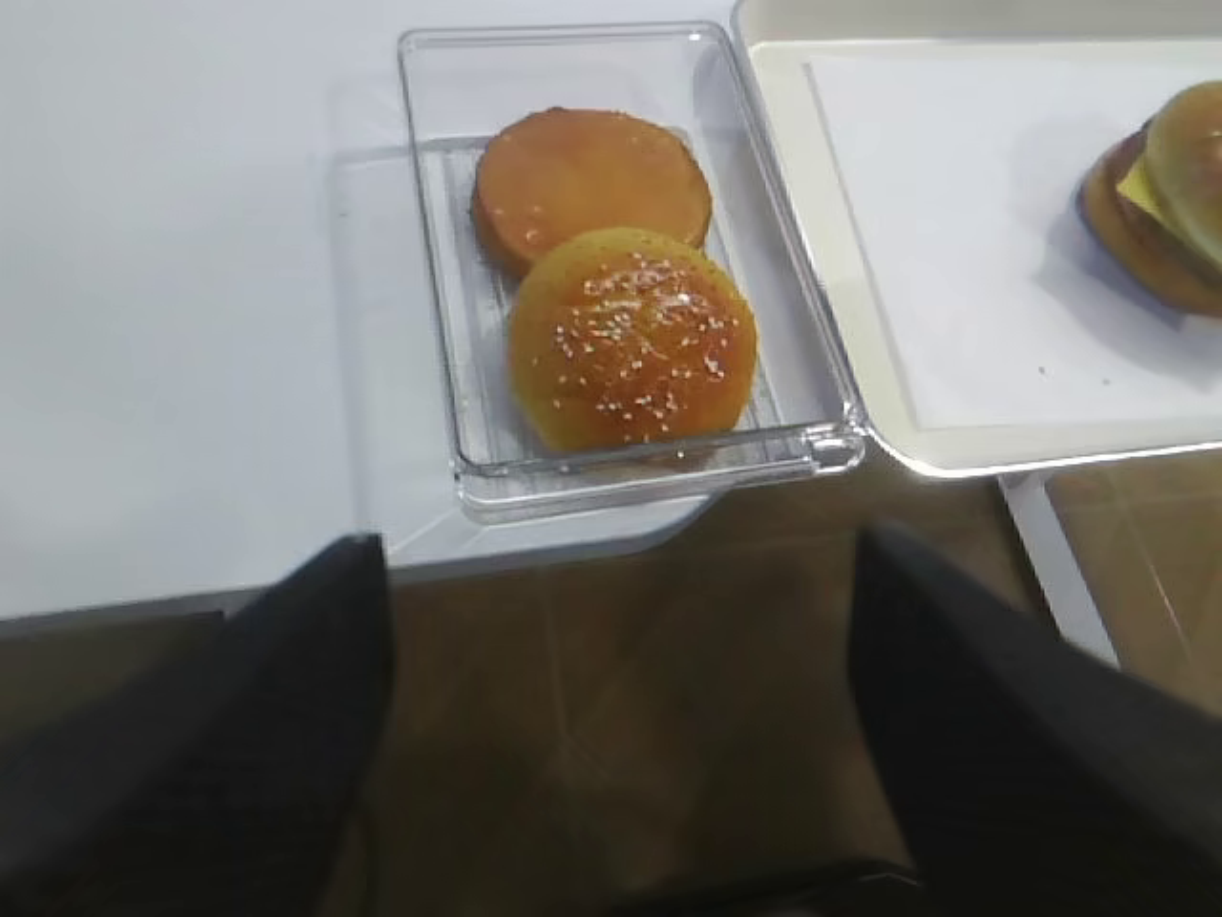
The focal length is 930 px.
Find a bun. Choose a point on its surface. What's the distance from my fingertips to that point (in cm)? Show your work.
Where the fingertips would meet: at (621, 630), depth ~ 12.1 cm
Bun: at (631, 329), depth ~ 31.8 cm
Forward = object depth - fingertip depth = 31.8 - 12.1 = 19.7 cm
Right of the fingertips ~ 0.5 cm
Down from the fingertips ~ -5.7 cm
Distance = sqrt(forward**2 + right**2 + down**2) = sqrt(19.7**2 + 0.5**2 + (-5.7)**2) = 20.5 cm
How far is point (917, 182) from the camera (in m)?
0.423
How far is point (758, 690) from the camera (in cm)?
110.7
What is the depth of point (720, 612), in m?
1.145
